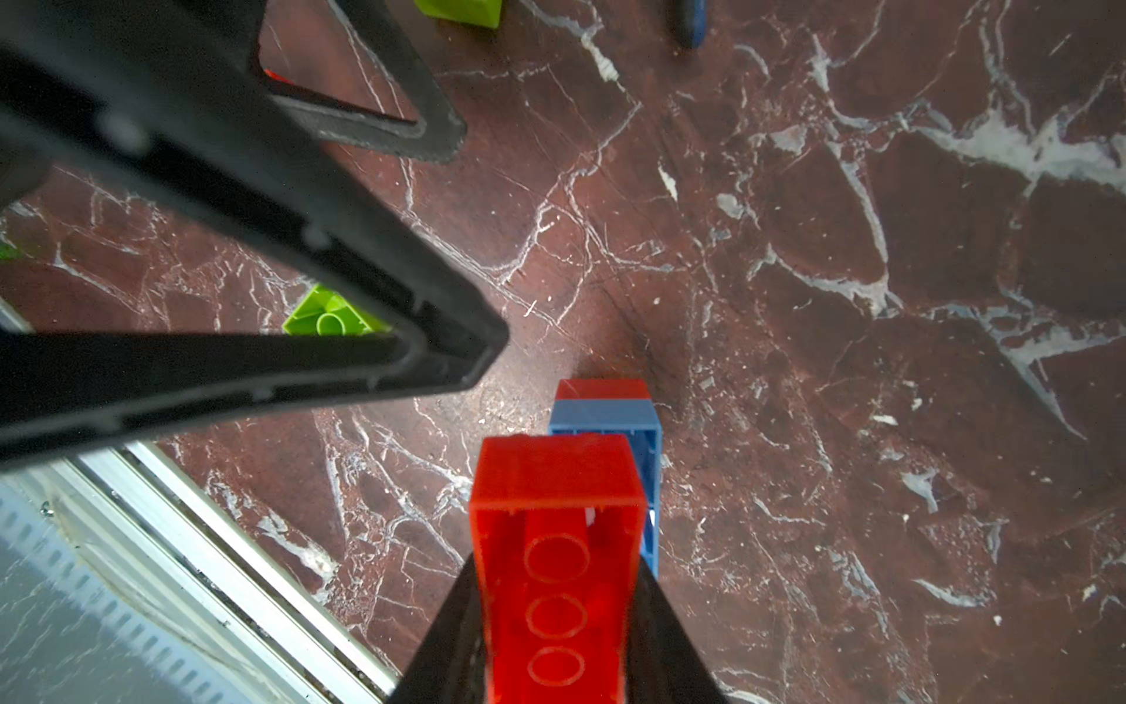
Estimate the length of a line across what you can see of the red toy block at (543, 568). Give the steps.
Physical size ~ 3.1 cm
Opposite edges: (477, 568), (637, 568)
Size in pixels = 637 - 477 = 160 px
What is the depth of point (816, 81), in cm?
15.6
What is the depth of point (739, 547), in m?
0.207
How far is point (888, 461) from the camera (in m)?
0.188
